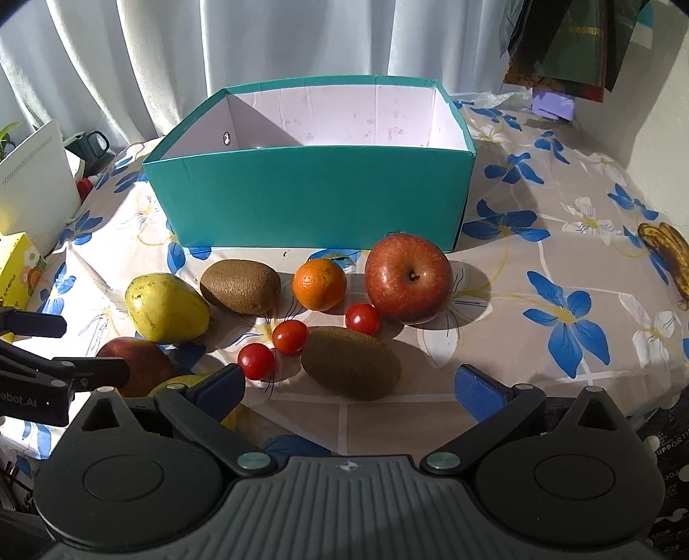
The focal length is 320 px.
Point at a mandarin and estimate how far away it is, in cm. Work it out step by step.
Pixel: (320, 284)
Endpoints: (292, 286), (346, 283)
Size in the image = sqrt((346 - 292)^2 + (286 - 283)^2) = 54 px
True size ≈ 4.1 cm
Depth = focal length * true size / size in the image = 320 * 4.1 / 54 = 24.3 cm
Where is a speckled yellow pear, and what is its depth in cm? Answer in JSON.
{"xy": [166, 307], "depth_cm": 20.9}
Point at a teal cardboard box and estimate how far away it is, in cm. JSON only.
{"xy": [310, 196], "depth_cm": 25.3}
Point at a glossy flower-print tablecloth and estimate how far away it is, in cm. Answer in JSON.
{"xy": [560, 207], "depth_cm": 33.9}
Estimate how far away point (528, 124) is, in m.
0.504
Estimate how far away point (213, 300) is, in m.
0.246
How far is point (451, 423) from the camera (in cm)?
20.1
